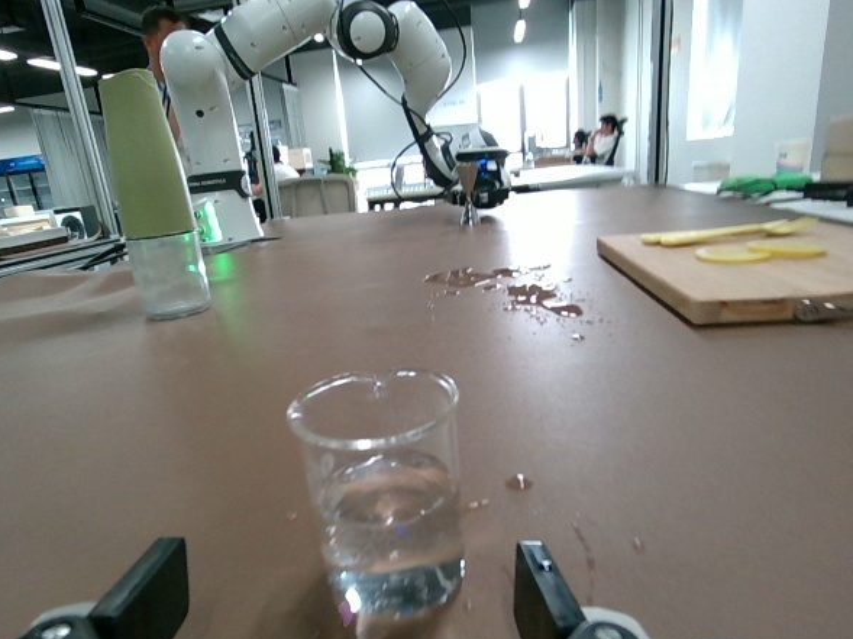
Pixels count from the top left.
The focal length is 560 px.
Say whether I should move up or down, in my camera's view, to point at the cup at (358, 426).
Up
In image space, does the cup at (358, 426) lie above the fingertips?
Yes
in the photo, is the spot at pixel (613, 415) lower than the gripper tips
No
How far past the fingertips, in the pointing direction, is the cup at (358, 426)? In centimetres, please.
Roughly 3.1cm
